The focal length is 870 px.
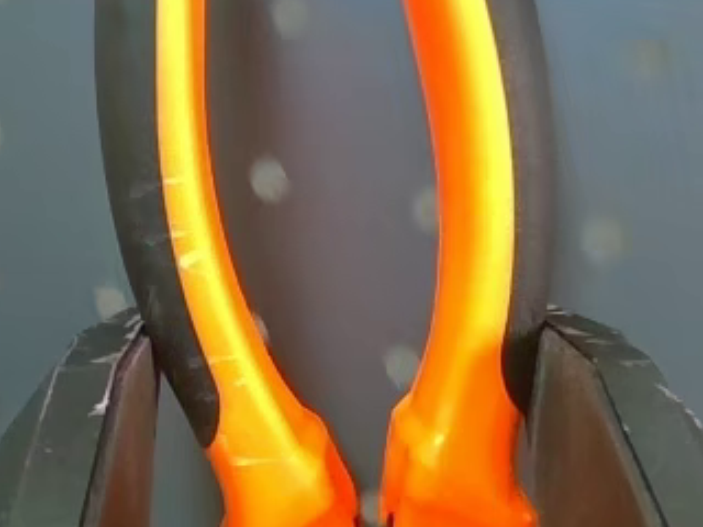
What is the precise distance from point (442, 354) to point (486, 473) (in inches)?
0.66

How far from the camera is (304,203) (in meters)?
0.128

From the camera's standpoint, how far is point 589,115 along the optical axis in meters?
0.118

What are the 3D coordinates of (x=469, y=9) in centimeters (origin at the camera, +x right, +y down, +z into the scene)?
(1.5, -3.2, 11.4)

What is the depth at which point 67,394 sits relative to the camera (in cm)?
10.5

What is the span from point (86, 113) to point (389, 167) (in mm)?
48

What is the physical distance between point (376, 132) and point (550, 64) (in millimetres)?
25

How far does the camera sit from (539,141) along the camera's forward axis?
118 millimetres

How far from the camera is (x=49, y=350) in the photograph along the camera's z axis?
0.141 metres

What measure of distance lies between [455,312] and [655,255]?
0.089ft

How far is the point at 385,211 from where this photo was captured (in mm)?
126

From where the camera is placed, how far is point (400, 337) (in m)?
0.128

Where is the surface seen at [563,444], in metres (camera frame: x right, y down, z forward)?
(0.027, 0.024, 0.116)

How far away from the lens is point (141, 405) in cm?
11.5

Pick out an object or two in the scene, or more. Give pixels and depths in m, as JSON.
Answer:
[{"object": "pliers", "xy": [464, 198], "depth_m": 0.118}]
